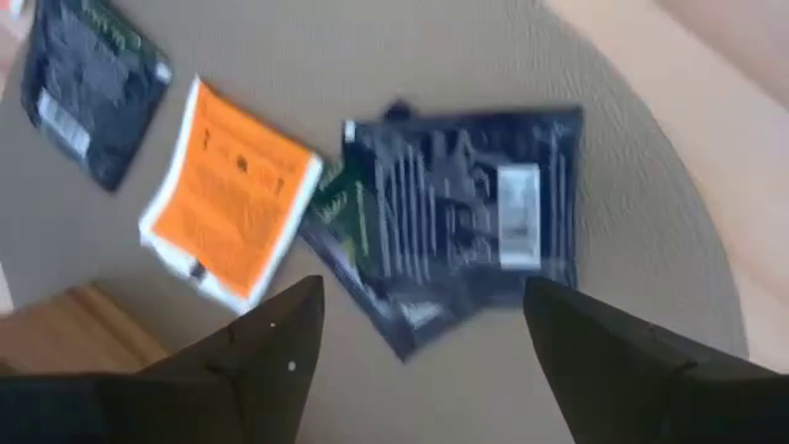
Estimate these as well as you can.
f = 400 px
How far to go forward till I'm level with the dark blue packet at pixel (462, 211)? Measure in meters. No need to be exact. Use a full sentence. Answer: Counting only the direction the gripper points, the dark blue packet at pixel (462, 211) is ahead of the jaw tips by 0.03 meters.
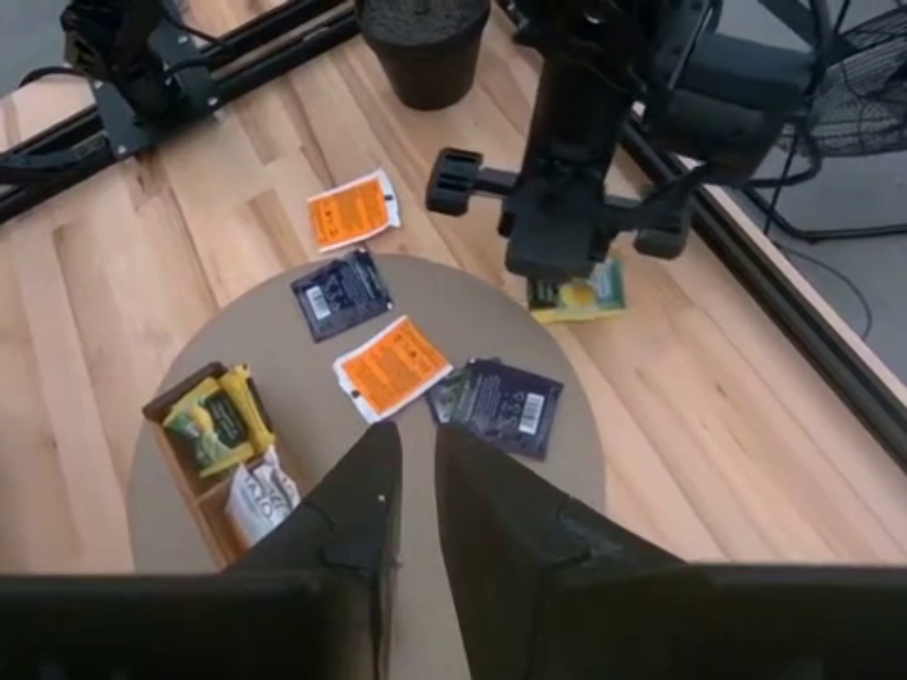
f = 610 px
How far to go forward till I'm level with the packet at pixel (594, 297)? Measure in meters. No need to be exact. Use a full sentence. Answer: Counting only the direction the gripper points, the packet at pixel (594, 297) is ahead of the jaw tips by 0.38 meters.
